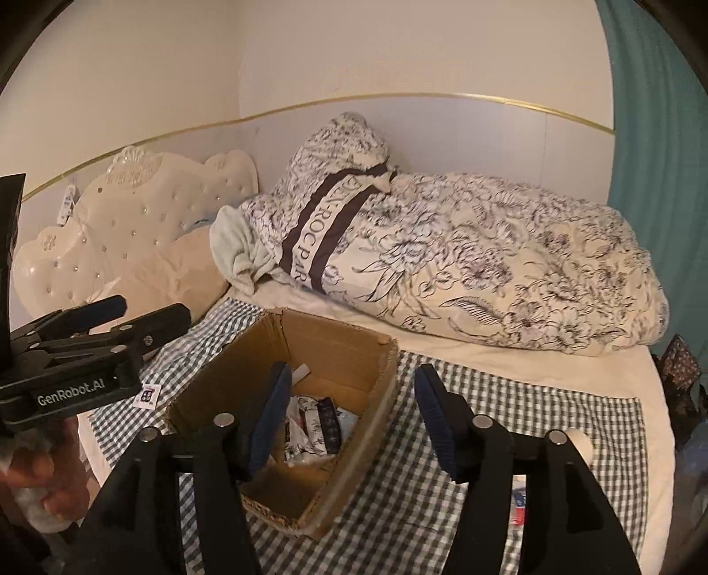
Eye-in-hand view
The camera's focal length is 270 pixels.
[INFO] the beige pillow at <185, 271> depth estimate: 67.5 cm.
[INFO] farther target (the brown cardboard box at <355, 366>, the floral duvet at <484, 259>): The floral duvet.
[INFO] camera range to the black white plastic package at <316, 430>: 35.9 cm.
